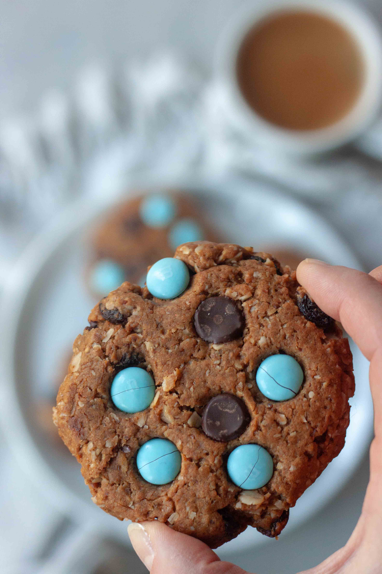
Operator: I want to know how far the chocolate chip at pixel (219, 320) is from the camera.
[A] 42.6 cm
[B] 21.0 cm
Robot: B
Operator: i need the depth for the raisin at pixel (314, 312)
[A] 21.3 cm
[B] 43.7 cm
[C] 89.7 cm
Robot: A
Operator: How far does the blue candy at pixel (279, 377) lie from the point of view of this shot?
[A] 51.5 cm
[B] 32.4 cm
[C] 20.4 cm
Robot: C
Operator: How far away does the point at (167, 460) sit from the point where this was shot?
[A] 10.5 cm
[B] 20.4 cm
Robot: B
Operator: I'd like the distance from the camera to the point at (283, 338).
[A] 58.7 cm
[B] 35.1 cm
[C] 21.0 cm
Robot: C
Operator: Range to the point at (100, 397)?
[A] 10.4 cm
[B] 20.9 cm
Robot: B
